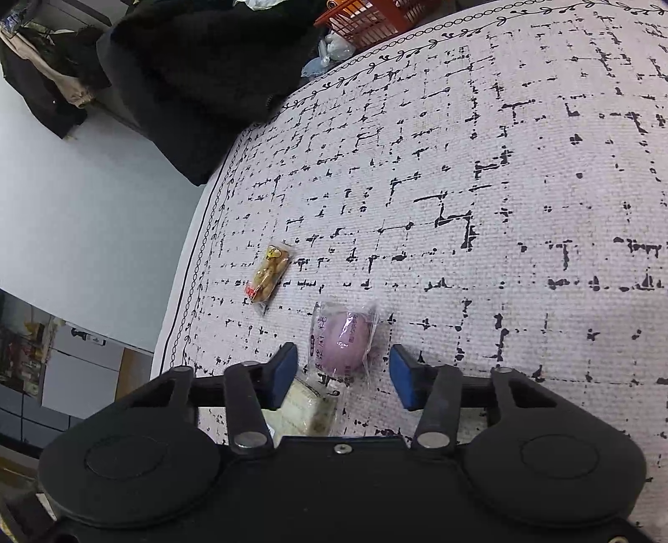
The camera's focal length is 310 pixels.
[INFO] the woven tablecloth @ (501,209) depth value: 139 mm
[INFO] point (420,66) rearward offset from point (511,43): 65 mm
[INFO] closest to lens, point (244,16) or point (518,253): point (518,253)
